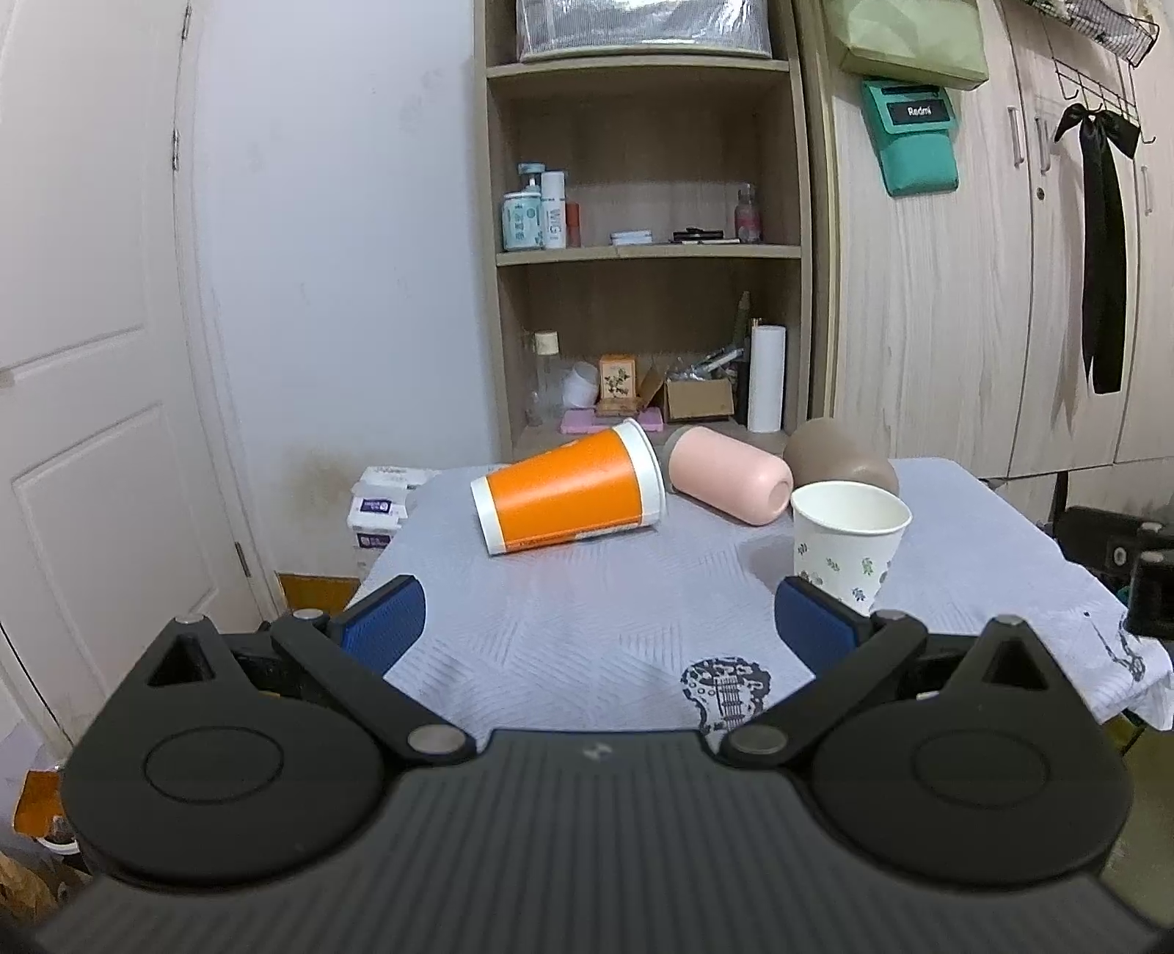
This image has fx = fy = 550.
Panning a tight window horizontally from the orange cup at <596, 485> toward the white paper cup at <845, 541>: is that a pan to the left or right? right
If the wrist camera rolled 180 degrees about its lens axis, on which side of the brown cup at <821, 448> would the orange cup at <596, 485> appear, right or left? right
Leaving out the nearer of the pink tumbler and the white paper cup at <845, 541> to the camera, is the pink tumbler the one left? yes
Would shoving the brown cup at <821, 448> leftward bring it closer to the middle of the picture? yes
